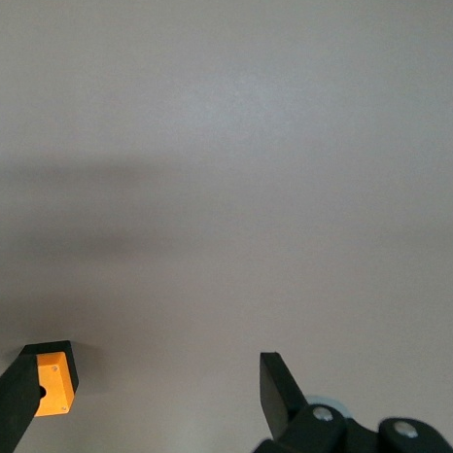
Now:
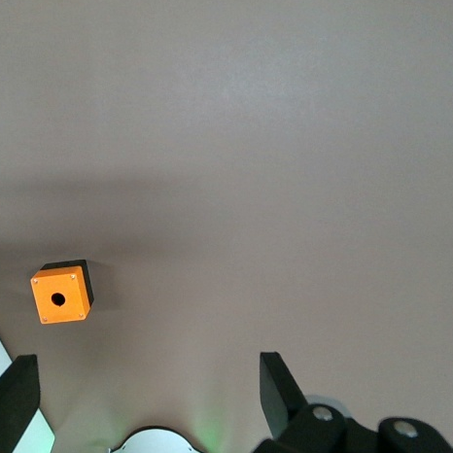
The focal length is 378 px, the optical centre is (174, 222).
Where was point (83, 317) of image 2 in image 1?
[66, 410]
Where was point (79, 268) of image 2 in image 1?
[62, 354]
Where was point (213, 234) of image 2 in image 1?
[208, 315]
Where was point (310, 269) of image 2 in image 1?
[312, 350]
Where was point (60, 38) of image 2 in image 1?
[42, 110]
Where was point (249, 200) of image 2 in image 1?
[246, 279]
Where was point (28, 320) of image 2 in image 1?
hidden
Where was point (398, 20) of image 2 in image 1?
[403, 97]
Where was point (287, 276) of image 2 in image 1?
[287, 357]
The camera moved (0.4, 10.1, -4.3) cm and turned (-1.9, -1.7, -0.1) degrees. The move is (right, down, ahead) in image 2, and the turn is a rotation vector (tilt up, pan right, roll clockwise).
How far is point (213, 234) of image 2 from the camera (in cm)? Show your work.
Match in image 1: (208, 315)
Lens distortion: small
With the camera's turn undone = (208, 315) rotated by (1.9, 1.7, 0.1) degrees = (219, 302)
Disparity in y = 302 - 234 = 68 px
Pixels from centre = 302 - 222 = 80 px
Depth = (focal length · move down - pixels from centre · move ahead) / disparity = (378 · 10.1 - 80 · (-4.3)) / 68 = (3817.8 - (-344)) / 68 = 4161.8 / 68 = 61.2 cm
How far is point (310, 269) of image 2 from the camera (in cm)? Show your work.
Match in image 1: (312, 350)
Lens distortion: small
With the camera's turn undone = (312, 350) rotated by (1.9, 1.7, 0.1) degrees = (323, 338)
Disparity in y = 338 - 269 = 69 px
Pixels from centre = 338 - 222 = 116 px
Depth = (focal length · move down - pixels from centre · move ahead) / disparity = (378 · 10.1 - 116 · (-4.3)) / 69 = (3817.8 - (-498.8)) / 69 = 4316.6 / 69 = 62.6 cm
